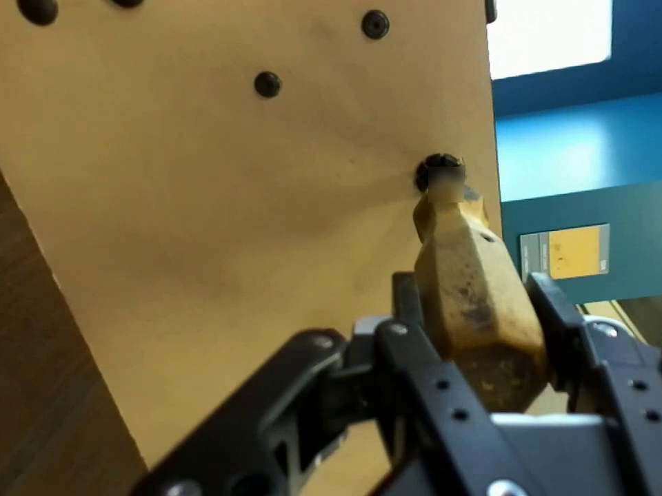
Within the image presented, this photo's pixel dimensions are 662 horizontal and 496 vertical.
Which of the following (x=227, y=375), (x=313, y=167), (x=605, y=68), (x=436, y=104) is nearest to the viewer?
(x=436, y=104)

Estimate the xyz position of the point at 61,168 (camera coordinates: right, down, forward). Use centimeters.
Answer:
(-16.0, -4.8, 32.0)

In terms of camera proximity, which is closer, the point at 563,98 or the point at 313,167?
the point at 313,167

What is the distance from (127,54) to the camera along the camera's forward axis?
0.935 feet

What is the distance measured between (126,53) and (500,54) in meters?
3.65

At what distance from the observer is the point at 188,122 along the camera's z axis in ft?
0.97

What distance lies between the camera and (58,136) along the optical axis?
311 millimetres

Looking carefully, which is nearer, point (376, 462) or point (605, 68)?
point (376, 462)

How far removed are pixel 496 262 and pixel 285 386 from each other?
0.286ft

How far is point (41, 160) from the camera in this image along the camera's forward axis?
1.048 ft

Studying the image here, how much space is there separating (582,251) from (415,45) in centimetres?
220.3

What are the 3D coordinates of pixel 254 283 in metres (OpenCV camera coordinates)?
(-0.049, 0.023, 0.336)

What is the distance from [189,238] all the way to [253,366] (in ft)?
0.34

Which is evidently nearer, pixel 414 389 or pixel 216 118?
pixel 414 389

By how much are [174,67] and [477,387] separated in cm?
23.9

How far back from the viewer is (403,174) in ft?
0.96

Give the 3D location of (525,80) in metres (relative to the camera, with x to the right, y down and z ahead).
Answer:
(1.391, -1.200, 3.508)

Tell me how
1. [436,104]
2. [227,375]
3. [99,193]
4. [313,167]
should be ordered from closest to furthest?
[436,104]
[313,167]
[99,193]
[227,375]

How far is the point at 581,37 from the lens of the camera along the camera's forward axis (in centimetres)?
334.5

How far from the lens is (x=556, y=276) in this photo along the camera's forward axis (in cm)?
223.8

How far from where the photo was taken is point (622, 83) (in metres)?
3.41

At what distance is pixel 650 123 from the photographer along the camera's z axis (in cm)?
283.5
